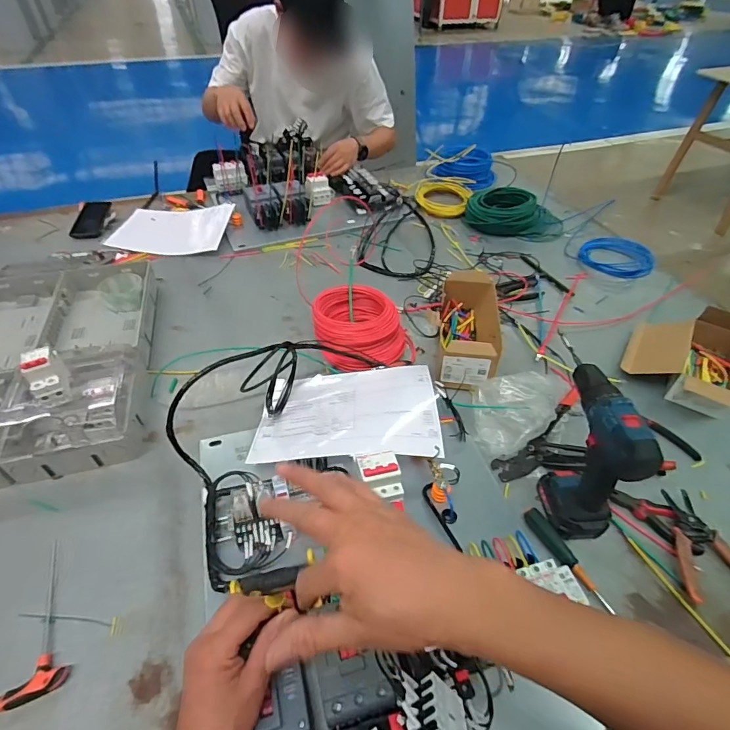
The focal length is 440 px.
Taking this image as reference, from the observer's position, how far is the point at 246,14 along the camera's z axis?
52.12 inches

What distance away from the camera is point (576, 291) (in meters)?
1.025

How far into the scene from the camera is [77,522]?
0.612m

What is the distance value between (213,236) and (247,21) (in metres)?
0.749

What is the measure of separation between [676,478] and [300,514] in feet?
2.042

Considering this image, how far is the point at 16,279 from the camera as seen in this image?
0.922m

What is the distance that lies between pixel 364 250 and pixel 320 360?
0.404m

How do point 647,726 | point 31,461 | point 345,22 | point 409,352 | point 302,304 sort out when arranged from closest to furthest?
point 647,726, point 31,461, point 409,352, point 302,304, point 345,22

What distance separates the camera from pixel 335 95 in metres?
1.422

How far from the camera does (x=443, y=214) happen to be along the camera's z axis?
4.151 ft

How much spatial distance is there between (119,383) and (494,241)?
36.72 inches

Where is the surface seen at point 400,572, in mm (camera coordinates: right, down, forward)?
(24, 139, 294)

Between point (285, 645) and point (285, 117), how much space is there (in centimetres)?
158.1

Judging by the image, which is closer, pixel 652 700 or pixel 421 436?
pixel 652 700

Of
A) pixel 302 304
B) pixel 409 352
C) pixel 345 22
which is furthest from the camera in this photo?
pixel 345 22

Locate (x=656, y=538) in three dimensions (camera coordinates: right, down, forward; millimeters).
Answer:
(401, 239, 601)

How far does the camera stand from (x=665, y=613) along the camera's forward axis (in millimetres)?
541

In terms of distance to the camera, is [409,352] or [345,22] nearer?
[409,352]

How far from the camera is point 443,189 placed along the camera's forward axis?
1.327m

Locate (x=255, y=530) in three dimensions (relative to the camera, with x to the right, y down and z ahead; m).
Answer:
(-0.142, 0.214, 0.567)

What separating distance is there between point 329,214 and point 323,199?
2.01 inches

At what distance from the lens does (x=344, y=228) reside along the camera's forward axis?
118.4 cm

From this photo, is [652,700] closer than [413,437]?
Yes
